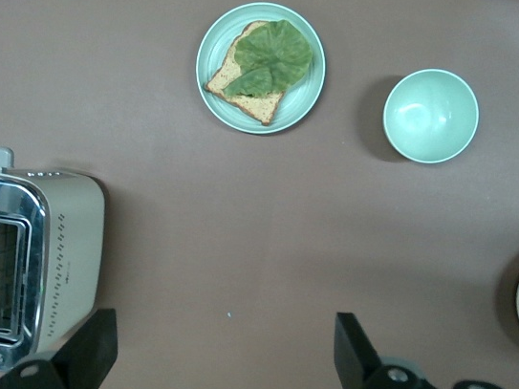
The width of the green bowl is 134 millimeters.
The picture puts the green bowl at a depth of 567 millimeters.
